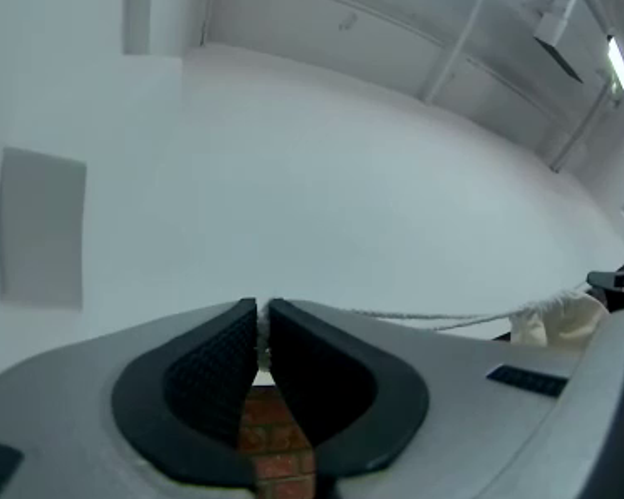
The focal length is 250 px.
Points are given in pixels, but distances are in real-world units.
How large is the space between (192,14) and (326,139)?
877mm

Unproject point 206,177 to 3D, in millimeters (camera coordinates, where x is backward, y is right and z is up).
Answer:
(-572, -263, 172)

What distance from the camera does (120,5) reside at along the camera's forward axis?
0.962ft

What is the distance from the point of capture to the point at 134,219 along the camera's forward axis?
0.44 m

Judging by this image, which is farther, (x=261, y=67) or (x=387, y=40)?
(x=387, y=40)

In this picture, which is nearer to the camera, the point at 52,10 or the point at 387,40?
the point at 52,10

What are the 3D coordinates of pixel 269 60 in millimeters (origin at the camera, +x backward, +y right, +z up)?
(-1158, -206, 1067)

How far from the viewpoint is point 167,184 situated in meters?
0.51

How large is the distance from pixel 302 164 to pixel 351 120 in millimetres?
475

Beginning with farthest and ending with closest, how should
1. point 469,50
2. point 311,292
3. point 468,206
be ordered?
point 469,50 > point 468,206 > point 311,292

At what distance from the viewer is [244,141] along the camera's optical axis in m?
0.70

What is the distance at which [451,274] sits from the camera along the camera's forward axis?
0.74m

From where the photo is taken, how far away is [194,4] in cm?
68.9

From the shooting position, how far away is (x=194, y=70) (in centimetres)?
82.1

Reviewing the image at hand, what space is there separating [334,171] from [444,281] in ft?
1.50

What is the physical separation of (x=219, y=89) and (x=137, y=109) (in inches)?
21.70

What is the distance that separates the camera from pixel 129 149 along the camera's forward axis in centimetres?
38.7

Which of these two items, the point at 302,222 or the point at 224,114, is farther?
the point at 224,114

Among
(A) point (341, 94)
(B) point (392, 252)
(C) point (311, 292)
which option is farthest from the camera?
(A) point (341, 94)

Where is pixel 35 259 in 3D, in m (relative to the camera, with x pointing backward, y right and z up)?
(-0.223, -0.359, -0.043)

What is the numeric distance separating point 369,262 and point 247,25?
1.43 m

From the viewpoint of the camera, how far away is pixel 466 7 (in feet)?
4.09

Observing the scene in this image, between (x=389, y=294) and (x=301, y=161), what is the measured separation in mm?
455
